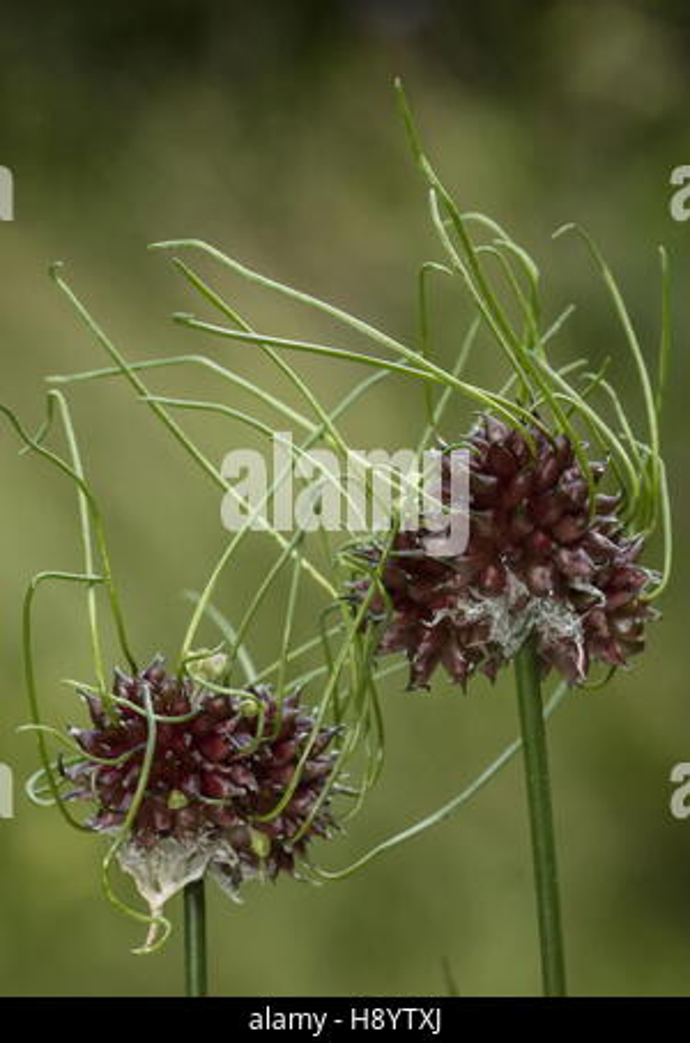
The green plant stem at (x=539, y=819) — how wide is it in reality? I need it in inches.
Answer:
0.1 in
